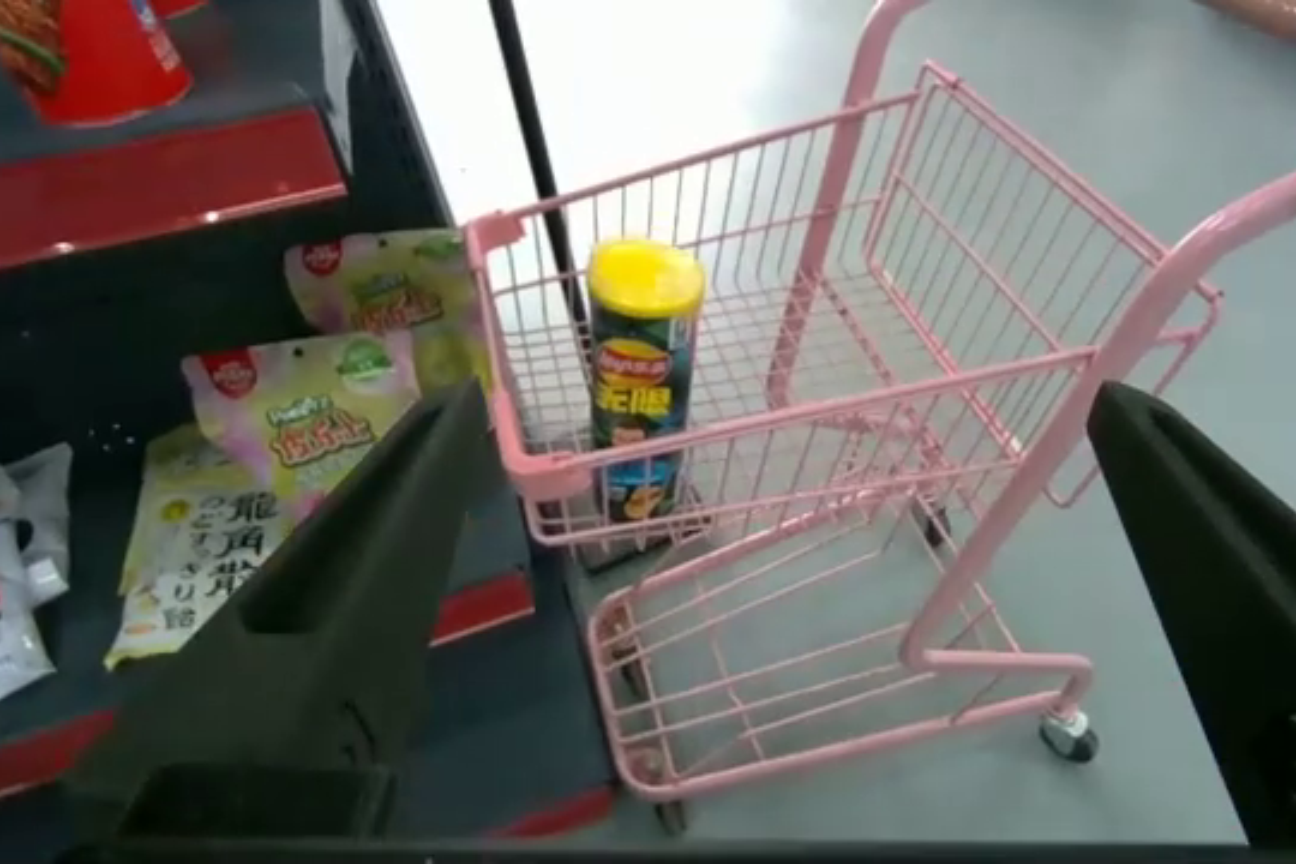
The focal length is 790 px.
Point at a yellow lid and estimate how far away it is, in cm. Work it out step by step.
Pixel: (644, 274)
Opposite edges: (589, 279), (704, 279)
Size in the image = 704 - 589 = 115 px
Physical size ≈ 6.7 cm
Distance = focal length × physical size / size in the image = 790 × 6.7 / 115 = 46.0 cm
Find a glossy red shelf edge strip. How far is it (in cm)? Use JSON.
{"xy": [58, 205], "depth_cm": 35.0}
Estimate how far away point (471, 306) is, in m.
0.714
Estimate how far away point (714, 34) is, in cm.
267.0
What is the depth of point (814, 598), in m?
1.232
